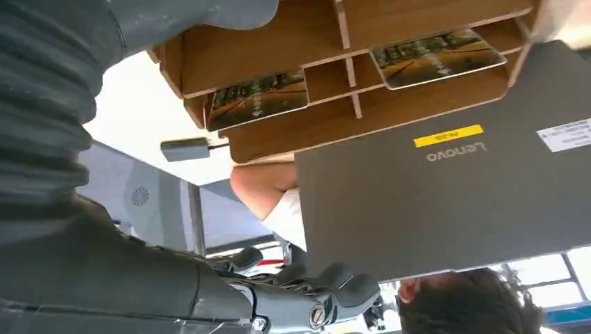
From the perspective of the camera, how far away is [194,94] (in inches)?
7.14

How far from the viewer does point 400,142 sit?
1.157ft

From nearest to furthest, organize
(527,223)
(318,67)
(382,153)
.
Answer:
(318,67)
(527,223)
(382,153)

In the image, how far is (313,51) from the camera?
0.573ft

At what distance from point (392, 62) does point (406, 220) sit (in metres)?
0.187

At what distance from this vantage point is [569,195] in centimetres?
27.3

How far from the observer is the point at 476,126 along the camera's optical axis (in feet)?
1.104

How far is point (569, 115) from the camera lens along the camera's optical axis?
315mm

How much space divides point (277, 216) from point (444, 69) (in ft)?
1.672

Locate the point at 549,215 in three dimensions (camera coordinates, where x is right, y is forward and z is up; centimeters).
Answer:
(22.8, 26.8, -4.2)

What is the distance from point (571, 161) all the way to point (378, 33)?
0.848ft

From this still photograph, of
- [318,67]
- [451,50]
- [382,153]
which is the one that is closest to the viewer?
[451,50]

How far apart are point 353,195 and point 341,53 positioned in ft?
0.624

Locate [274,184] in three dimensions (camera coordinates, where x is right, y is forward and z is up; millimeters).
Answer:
(-45, 644, -32)

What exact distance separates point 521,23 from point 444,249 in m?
0.190

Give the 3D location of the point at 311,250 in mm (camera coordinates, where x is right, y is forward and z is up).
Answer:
(16, 312, -84)

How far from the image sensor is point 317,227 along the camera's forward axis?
0.323 meters

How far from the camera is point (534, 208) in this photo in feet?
0.901

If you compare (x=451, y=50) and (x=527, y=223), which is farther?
(x=527, y=223)

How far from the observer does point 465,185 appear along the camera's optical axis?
30.3 cm

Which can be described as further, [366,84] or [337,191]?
[337,191]

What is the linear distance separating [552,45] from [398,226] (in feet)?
1.026

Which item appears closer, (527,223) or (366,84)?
(366,84)
